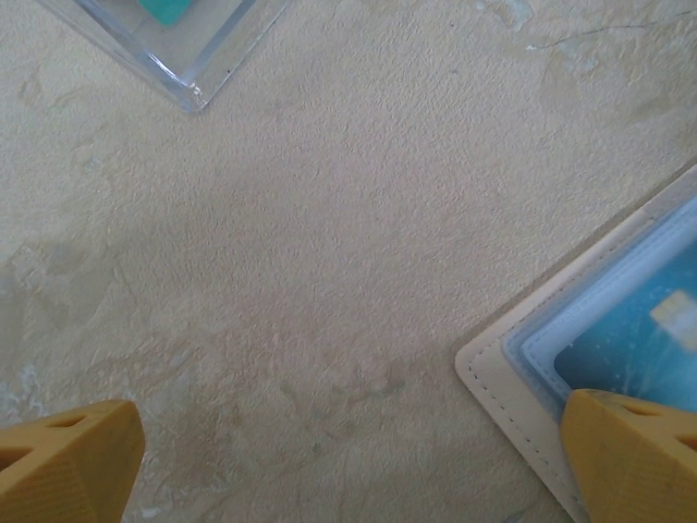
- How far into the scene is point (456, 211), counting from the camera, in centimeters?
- 10.9 centimeters
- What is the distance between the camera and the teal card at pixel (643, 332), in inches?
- 3.8 inches
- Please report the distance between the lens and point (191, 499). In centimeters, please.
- 10.8 centimeters
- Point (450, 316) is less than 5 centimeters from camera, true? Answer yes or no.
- No
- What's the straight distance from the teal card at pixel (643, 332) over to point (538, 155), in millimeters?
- 49 millimeters
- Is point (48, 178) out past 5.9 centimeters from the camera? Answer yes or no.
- Yes
